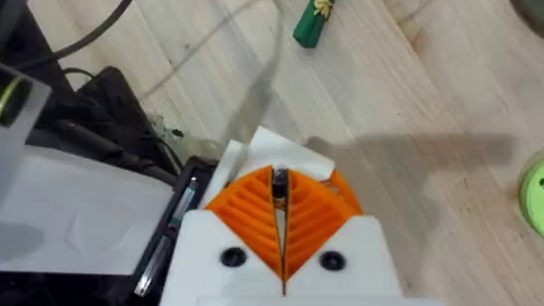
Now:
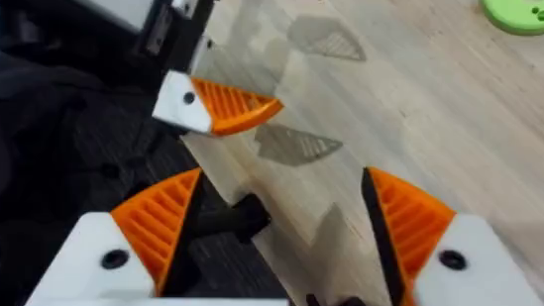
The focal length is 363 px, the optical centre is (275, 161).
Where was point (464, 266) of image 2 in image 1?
on the gripper
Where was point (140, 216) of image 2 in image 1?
on the gripper
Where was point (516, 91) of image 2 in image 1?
[530, 296]
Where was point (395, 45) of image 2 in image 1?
[416, 207]
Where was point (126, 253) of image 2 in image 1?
on the gripper
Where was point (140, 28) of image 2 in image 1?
[126, 273]
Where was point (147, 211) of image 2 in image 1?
on the gripper
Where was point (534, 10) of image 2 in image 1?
out of view
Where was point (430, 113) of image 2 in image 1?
[437, 292]
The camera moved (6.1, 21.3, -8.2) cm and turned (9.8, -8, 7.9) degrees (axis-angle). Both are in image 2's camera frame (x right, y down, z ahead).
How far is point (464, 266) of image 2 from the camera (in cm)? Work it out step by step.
In image 1: it moves with the camera, so can't triangulate
Depth ≈ 12.3 cm
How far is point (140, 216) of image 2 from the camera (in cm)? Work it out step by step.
In image 1: it moves with the camera, so can't triangulate
Depth ≈ 14.2 cm
